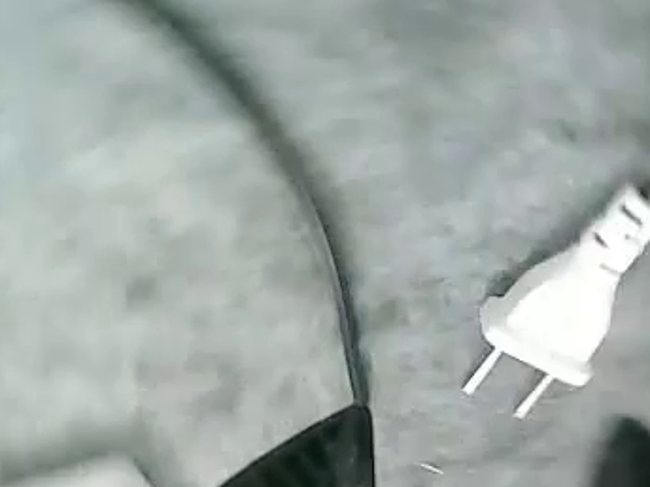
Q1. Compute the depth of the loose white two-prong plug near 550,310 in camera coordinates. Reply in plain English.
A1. The loose white two-prong plug near 550,310 sits about 17.0 cm away.

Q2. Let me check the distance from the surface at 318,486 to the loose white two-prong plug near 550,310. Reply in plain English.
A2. I get 7.8 cm.

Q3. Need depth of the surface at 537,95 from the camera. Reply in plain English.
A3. Its depth is about 14.9 cm.

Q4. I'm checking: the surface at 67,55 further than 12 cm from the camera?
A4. yes

